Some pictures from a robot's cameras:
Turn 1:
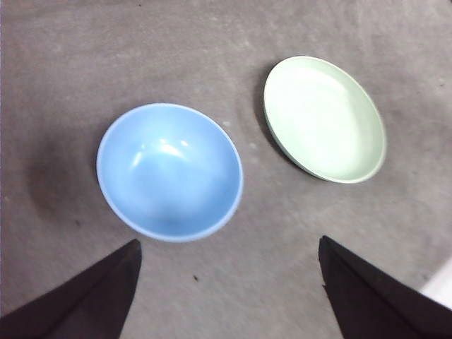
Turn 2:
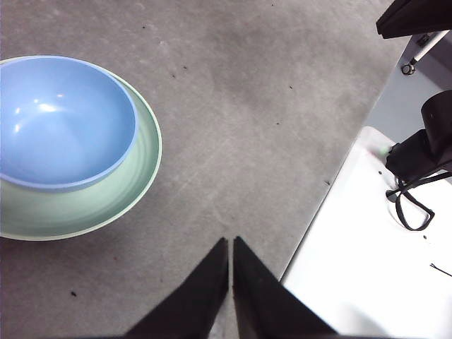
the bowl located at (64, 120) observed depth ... 30.4 cm
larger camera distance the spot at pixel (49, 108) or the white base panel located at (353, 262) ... the white base panel located at (353, 262)
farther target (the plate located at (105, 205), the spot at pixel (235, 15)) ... the spot at pixel (235, 15)
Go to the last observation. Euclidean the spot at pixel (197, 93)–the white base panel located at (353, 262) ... 28.7 cm
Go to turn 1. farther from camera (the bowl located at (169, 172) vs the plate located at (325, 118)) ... the plate
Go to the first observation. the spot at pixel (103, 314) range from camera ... 9.4 cm
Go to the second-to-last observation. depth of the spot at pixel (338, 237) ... 40.9 cm
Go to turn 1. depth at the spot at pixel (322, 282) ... 37.5 cm
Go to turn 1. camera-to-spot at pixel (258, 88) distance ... 45.4 cm
